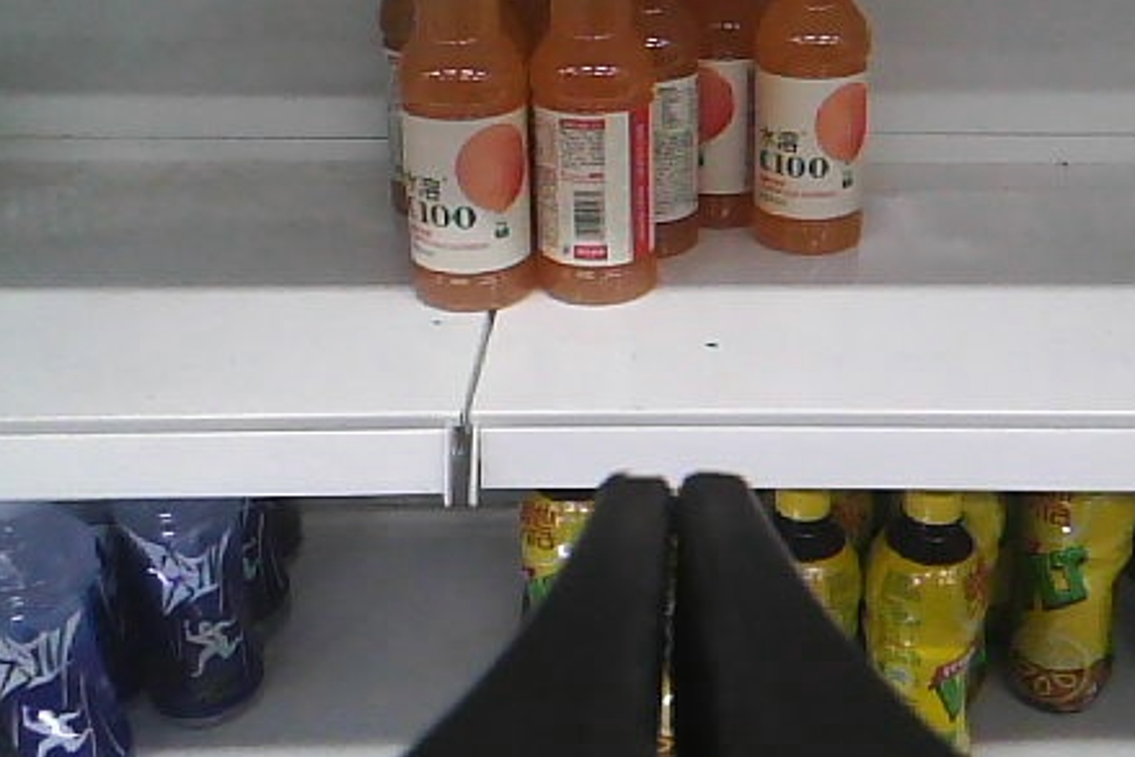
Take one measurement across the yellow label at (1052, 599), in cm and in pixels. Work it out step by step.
Physical span: about 5.8 cm
Edge pixels: (1013, 598), (1111, 602)
Span in the image = sqrt((1111 - 1013)^2 + (602 - 598)^2) = 98 px
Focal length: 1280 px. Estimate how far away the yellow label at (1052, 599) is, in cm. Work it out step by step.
Distance = focal length * physical span / span in the image = 1280 * 5.8 / 98 = 75.8 cm
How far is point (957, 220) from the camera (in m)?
0.78
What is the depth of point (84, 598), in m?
0.70
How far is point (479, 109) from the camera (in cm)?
62.5
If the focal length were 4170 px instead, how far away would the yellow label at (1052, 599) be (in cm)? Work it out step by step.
Distance = focal length * physical span / span in the image = 4170 * 5.8 / 98 = 246.8 cm
